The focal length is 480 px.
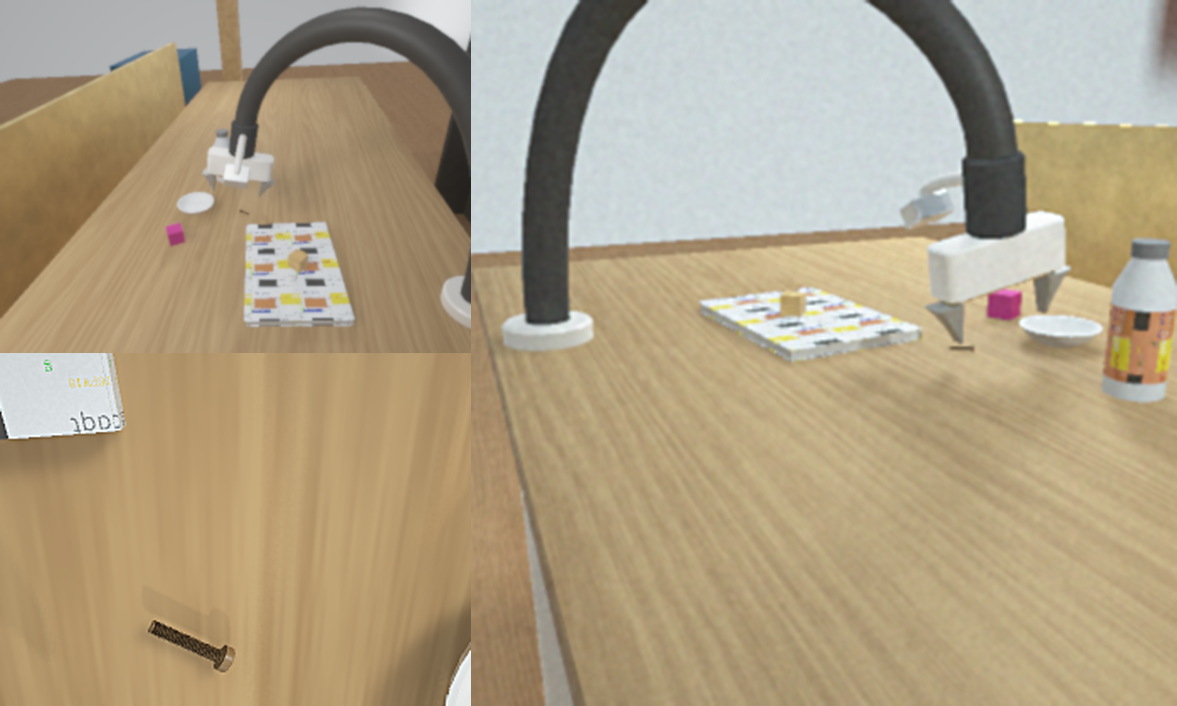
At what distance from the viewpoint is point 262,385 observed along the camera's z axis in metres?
0.119

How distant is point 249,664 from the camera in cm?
13.9

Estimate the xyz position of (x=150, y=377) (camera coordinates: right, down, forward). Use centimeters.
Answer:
(-1.8, -3.3, 11.7)

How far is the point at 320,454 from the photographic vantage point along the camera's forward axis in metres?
0.125

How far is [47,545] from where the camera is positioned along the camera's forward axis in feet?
0.408

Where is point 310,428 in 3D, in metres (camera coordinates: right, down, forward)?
(0.019, -0.024, 0.123)

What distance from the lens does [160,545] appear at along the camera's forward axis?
0.417 ft

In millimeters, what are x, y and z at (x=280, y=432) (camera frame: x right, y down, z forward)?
(11, -23, 122)

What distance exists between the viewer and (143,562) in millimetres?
128

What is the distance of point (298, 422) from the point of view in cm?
12.2

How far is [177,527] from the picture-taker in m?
0.126

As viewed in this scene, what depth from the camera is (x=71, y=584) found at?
0.418 ft
